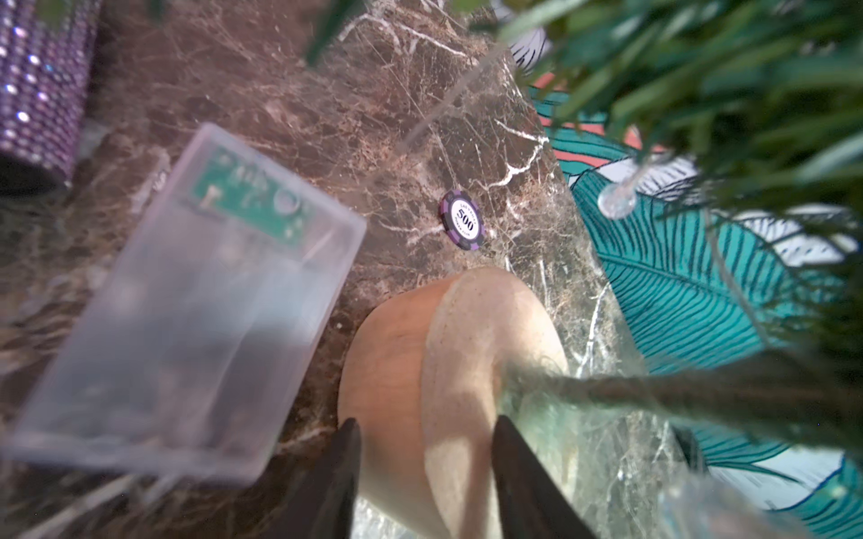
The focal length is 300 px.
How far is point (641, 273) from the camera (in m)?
0.398
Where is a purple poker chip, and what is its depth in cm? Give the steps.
Position in the image: (462, 226)
Edge pixels: (450, 190), (473, 250)
Size in the image = √((473 - 450)² + (250 - 190)²) = 64 px
Actual size ≈ 4.0 cm
Depth = focal length × actual size / size in the image = 300 × 4.0 / 64 = 18.8 cm
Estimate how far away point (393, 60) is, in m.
0.202
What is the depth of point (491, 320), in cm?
10.2
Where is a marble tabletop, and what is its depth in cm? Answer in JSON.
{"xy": [279, 93], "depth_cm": 13.9}
